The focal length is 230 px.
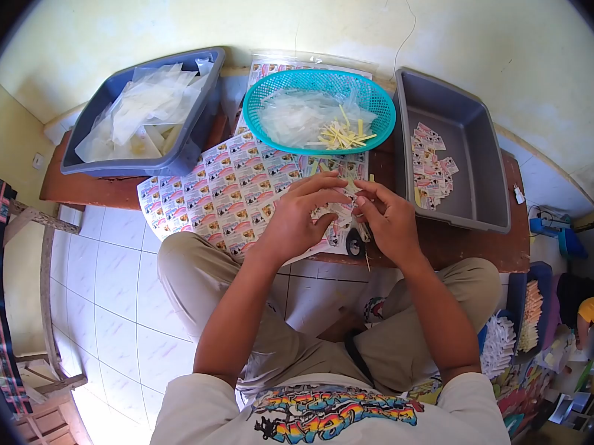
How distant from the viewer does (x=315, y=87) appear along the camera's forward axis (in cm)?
48.8

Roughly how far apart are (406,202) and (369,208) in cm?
5.9

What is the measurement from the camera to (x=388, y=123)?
421 millimetres

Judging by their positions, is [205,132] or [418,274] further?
[205,132]

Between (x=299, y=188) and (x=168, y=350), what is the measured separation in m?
0.804

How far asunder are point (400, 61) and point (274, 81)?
1.103ft

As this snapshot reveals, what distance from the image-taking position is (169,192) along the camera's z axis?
0.487 metres

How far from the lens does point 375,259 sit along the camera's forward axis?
0.476 m

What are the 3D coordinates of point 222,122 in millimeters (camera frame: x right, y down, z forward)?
(-198, -265, 540)

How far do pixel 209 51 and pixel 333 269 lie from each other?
75.8cm

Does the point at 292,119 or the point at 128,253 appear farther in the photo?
the point at 128,253

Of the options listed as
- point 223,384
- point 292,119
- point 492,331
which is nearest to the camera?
point 223,384

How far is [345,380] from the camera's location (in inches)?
13.76

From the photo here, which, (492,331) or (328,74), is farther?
(492,331)

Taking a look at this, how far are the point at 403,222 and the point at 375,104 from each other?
0.327m

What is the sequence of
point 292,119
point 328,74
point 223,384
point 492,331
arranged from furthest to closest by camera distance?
1. point 492,331
2. point 328,74
3. point 292,119
4. point 223,384

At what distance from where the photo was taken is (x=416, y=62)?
0.428m

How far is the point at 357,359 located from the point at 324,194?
0.366 m

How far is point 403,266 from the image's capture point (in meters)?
0.302

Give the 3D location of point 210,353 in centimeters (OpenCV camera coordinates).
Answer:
(-13.5, 19.8, 28.9)

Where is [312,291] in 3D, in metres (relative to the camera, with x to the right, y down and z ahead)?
(0.052, 0.232, 0.738)

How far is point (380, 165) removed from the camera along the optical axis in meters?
0.514

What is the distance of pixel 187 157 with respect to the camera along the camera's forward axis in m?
0.493
